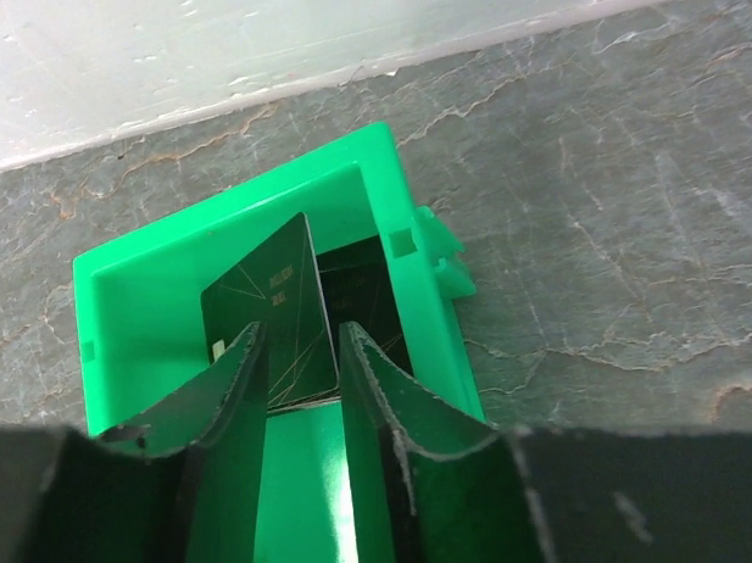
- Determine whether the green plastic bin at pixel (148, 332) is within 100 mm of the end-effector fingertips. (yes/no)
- Yes.
